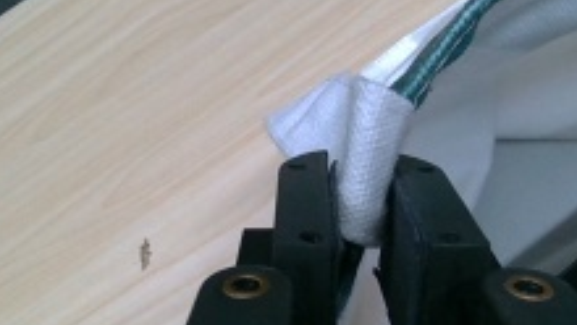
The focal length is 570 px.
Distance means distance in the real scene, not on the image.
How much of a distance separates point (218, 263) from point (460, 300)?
203mm

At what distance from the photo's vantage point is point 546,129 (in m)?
0.247

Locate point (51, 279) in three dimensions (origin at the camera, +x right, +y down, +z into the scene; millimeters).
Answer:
(-122, 61, 297)

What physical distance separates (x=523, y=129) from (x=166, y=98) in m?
0.191

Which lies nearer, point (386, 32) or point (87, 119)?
point (386, 32)

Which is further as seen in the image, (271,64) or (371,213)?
(271,64)

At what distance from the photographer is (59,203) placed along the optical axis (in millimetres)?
317

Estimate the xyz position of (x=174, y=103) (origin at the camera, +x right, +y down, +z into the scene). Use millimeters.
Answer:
(-63, -32, 325)

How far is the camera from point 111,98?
34.0 cm

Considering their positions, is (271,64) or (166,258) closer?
(166,258)

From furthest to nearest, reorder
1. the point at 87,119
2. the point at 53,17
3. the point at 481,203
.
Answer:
the point at 53,17, the point at 87,119, the point at 481,203

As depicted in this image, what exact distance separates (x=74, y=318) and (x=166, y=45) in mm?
163

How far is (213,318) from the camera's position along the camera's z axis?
0.227ft

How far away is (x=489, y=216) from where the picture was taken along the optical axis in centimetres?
24.4

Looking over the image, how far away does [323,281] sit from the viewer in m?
0.083

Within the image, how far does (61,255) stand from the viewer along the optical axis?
11.86 inches

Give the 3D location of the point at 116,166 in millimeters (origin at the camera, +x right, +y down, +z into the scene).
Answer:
(-93, 3, 317)

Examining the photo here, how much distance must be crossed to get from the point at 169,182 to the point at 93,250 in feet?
0.171

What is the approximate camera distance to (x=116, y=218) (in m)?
0.301

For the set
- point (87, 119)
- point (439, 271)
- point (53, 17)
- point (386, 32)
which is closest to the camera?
point (439, 271)

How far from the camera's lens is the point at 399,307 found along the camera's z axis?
9.3cm

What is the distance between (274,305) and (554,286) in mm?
38

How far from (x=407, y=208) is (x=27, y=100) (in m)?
0.323
